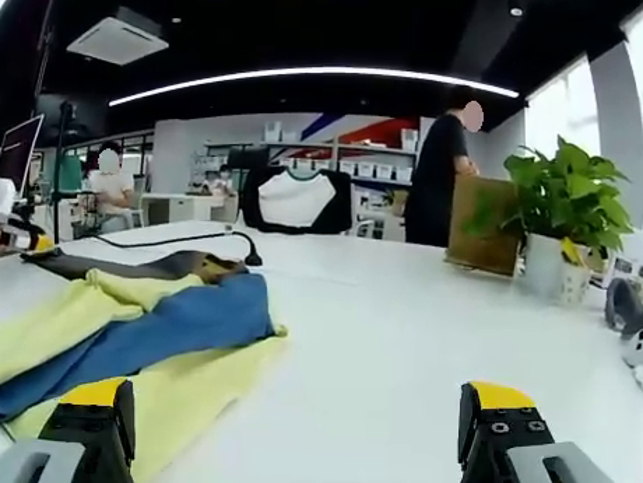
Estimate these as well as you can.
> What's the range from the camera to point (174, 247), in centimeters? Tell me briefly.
The depth of point (174, 247) is 65.0 cm.
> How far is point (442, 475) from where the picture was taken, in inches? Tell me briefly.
Point (442, 475) sits 4.9 in from the camera.
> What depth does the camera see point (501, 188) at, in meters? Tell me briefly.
In camera coordinates, point (501, 188) has a depth of 0.658 m.
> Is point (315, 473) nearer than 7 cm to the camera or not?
No.
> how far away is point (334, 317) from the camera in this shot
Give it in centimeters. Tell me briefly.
In camera coordinates, point (334, 317) has a depth of 35.9 cm.
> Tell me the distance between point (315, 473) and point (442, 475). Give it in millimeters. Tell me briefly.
The Euclidean distance from point (315, 473) to point (442, 475) measures 78 mm.
